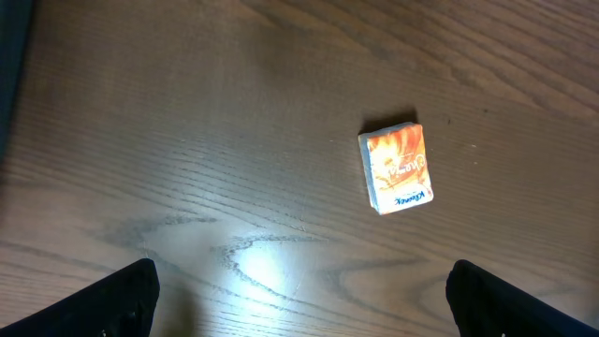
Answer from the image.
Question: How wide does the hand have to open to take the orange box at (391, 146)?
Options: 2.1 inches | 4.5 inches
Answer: 2.1 inches

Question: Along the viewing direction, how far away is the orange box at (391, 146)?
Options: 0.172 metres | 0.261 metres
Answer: 0.261 metres

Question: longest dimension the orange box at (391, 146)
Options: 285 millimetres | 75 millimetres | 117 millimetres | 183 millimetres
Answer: 75 millimetres

